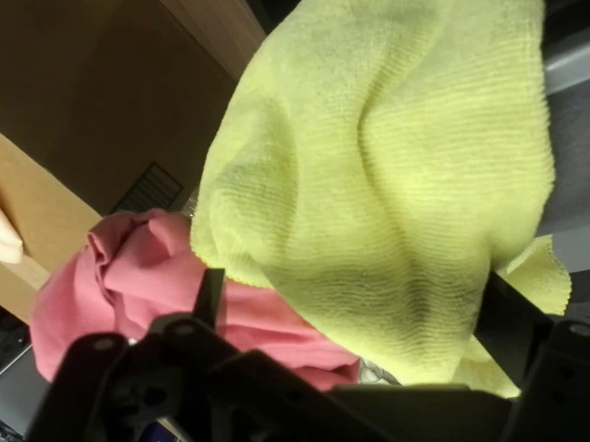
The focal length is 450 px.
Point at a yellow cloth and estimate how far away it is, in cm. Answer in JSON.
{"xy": [391, 153], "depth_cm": 13.2}
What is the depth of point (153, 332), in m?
0.12
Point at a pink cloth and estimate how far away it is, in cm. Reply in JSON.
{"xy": [138, 276], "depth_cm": 19.9}
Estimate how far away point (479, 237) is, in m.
0.13
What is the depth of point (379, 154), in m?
0.14
